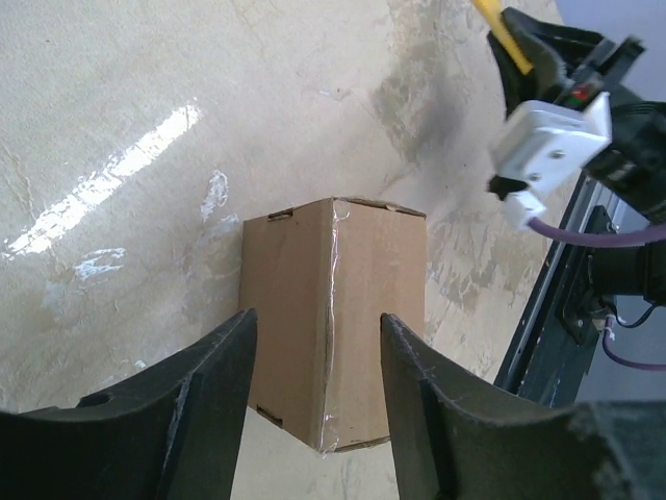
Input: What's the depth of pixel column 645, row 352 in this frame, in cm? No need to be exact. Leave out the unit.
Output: 66
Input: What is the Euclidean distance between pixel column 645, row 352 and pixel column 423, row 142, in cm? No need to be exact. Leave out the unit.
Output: 58
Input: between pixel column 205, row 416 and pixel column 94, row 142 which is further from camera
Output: pixel column 94, row 142
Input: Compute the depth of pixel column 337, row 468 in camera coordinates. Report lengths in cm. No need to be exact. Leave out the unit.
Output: 30
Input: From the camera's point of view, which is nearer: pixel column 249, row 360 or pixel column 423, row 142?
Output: pixel column 249, row 360
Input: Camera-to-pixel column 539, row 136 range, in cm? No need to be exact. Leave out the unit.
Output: 22
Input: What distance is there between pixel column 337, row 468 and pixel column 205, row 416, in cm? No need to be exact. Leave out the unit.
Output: 24
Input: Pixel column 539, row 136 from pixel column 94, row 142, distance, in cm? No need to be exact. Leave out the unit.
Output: 24
